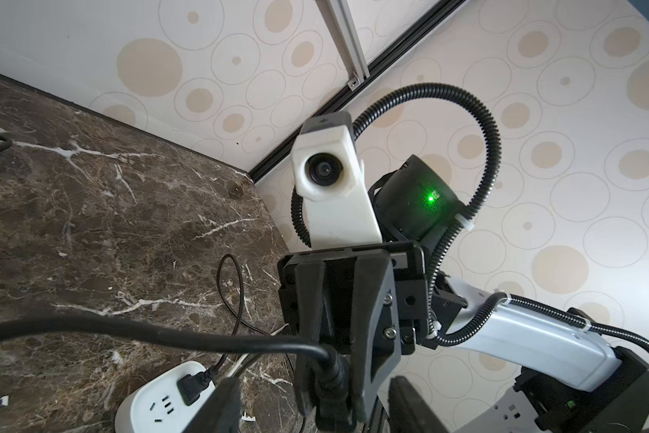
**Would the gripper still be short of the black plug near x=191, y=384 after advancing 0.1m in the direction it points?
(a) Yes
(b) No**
a

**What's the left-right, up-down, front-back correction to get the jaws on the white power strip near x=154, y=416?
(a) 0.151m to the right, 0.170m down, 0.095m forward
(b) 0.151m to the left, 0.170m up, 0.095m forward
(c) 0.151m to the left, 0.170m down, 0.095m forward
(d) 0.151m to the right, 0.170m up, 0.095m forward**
c

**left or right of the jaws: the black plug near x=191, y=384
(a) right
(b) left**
b

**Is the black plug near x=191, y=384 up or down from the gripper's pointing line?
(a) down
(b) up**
a

